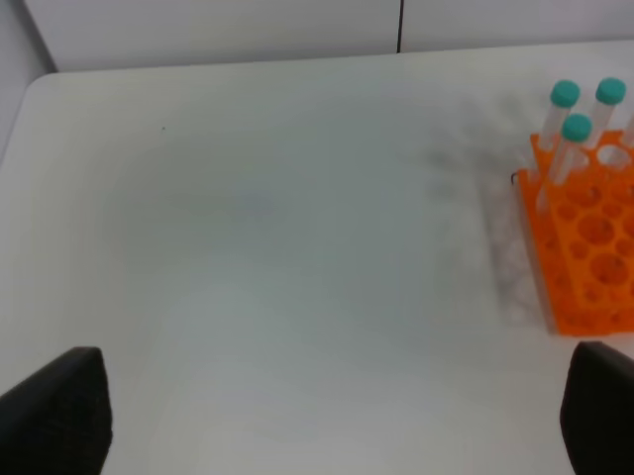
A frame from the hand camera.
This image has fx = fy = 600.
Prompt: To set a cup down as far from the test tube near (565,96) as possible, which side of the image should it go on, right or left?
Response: left

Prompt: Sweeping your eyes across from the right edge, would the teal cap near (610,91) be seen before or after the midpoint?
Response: before

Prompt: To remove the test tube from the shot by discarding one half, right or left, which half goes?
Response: right

